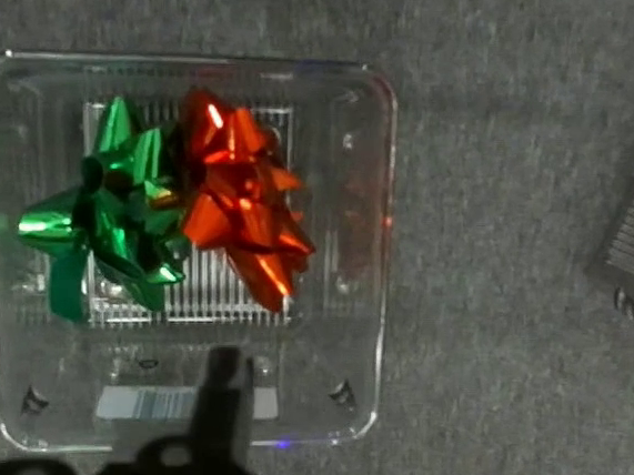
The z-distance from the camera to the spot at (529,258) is 12in.
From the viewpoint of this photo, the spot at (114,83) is 10in away.
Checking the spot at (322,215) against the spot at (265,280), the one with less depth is the spot at (265,280).
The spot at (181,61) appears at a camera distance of 10in.
